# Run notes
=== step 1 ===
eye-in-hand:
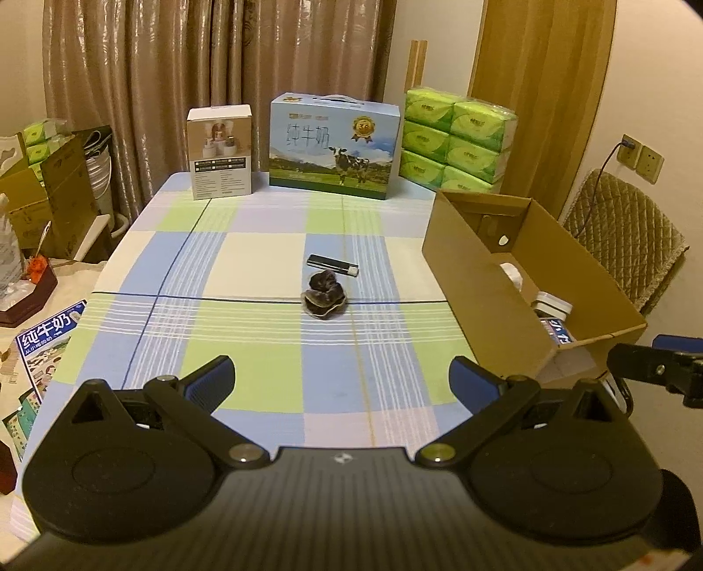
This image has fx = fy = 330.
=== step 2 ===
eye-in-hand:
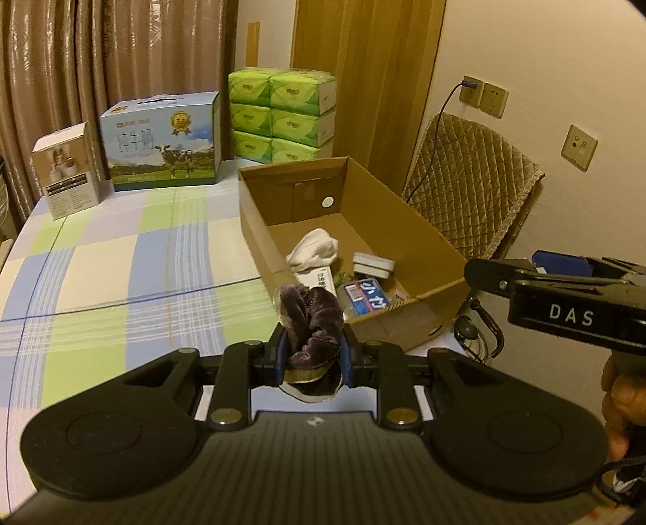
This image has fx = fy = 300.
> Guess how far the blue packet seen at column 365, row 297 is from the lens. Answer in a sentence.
The blue packet seen at column 365, row 297 has a depth from the camera of 15.0 inches.
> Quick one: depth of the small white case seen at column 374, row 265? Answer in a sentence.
The small white case seen at column 374, row 265 has a depth from the camera of 17.2 inches.
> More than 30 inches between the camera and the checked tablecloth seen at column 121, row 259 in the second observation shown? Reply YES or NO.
NO
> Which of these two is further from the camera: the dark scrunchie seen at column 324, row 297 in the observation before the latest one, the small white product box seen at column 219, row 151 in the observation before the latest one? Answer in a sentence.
Measured from the camera, the farther of the dark scrunchie seen at column 324, row 297 in the observation before the latest one and the small white product box seen at column 219, row 151 in the observation before the latest one is the small white product box.
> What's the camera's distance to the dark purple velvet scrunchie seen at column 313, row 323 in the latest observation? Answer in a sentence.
From the lens, the dark purple velvet scrunchie seen at column 313, row 323 in the latest observation is about 5.5 inches away.
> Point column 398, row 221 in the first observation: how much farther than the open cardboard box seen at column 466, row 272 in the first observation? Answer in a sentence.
Point column 398, row 221 in the first observation is more remote from the camera than the open cardboard box seen at column 466, row 272 in the first observation by 9.3 inches.
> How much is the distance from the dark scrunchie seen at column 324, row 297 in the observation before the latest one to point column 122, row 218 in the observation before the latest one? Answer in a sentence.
The Euclidean distance from the dark scrunchie seen at column 324, row 297 in the observation before the latest one to point column 122, row 218 in the observation before the latest one measures 61.2 inches.
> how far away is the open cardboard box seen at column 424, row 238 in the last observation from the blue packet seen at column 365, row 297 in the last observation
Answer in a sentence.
As the crow flies, the blue packet seen at column 365, row 297 in the last observation to the open cardboard box seen at column 424, row 238 in the last observation is 4.8 inches.
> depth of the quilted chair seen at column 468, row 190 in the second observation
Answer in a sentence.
The depth of the quilted chair seen at column 468, row 190 in the second observation is 30.4 inches.
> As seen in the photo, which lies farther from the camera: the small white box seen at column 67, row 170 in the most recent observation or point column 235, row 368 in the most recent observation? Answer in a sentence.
Of the small white box seen at column 67, row 170 in the most recent observation and point column 235, row 368 in the most recent observation, the more distant from the viewpoint is the small white box seen at column 67, row 170 in the most recent observation.
